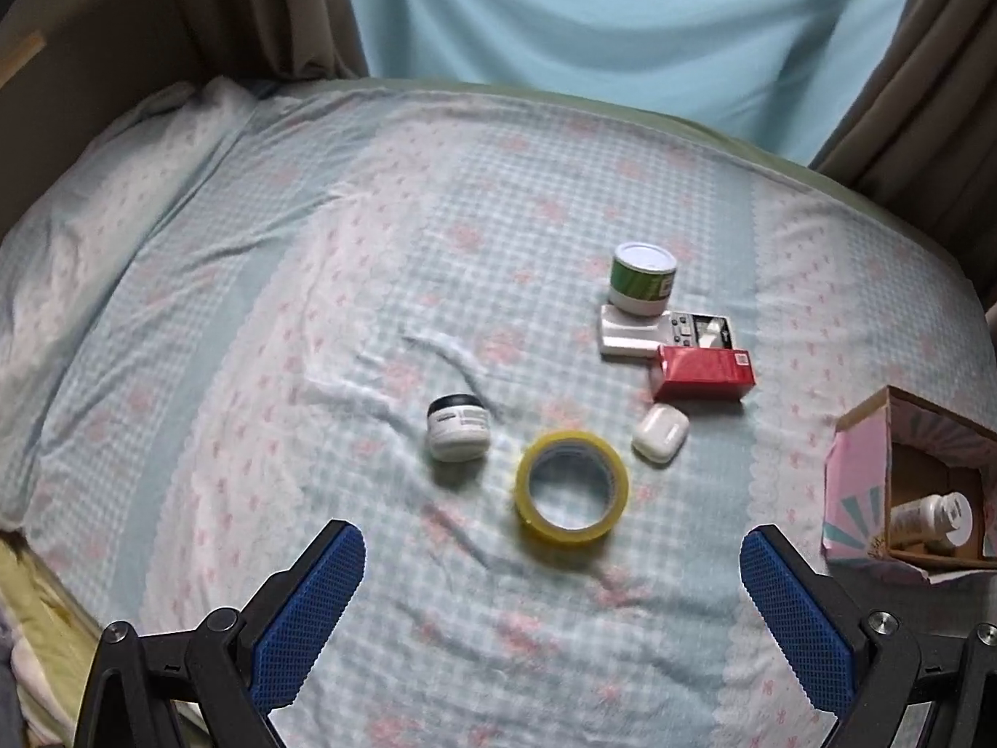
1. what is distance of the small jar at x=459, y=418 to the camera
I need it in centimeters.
Roughly 37.4 cm.
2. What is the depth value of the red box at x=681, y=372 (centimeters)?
Roughly 42.5 cm.
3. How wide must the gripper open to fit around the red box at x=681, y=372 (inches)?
Roughly 2.0 in.
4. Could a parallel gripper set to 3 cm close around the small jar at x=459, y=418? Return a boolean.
False
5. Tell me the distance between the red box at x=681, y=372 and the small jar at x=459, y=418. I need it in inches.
Roughly 8.4 in.
